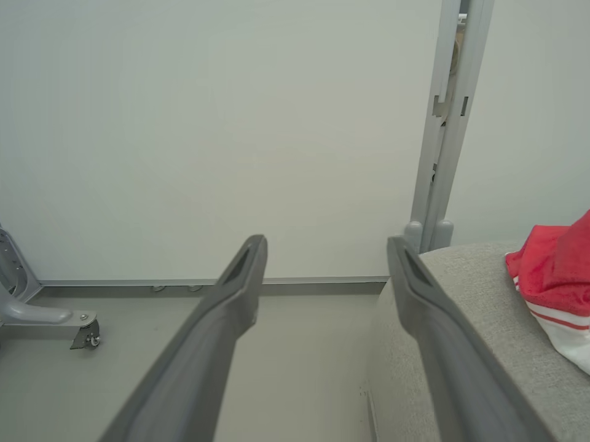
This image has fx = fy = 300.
lens-to-surface at (432, 199) distance: 63 cm
farthest of the surface at (589, 342) and the surface at (94, 139): the surface at (94, 139)
farther target (the surface at (378, 26), the surface at (487, 211)): the surface at (487, 211)
3D dist the surface at (487, 211) to the surface at (94, 139): 83 cm
the surface at (446, 234) / the surface at (324, 231) distance: 27 cm
the surface at (446, 234) z-depth: 65 cm
estimated depth of the surface at (324, 231): 70 cm
